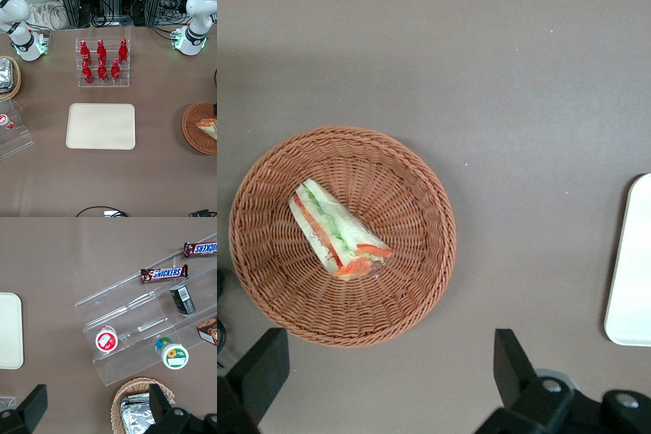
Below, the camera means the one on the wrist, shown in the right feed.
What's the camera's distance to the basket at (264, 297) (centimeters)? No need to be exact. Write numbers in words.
Forty-six centimetres.

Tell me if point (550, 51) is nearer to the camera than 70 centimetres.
Yes.

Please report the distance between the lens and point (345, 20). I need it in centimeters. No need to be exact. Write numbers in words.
Forty-five centimetres.

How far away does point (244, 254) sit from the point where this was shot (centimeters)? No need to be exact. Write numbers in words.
Forty-five centimetres.

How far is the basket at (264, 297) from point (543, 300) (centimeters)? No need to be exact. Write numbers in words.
Forty centimetres.

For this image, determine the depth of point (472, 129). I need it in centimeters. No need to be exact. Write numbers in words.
Forty-nine centimetres.

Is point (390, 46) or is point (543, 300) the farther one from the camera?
Point (543, 300).

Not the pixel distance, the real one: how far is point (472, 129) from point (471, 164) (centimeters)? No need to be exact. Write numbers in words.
Five centimetres.

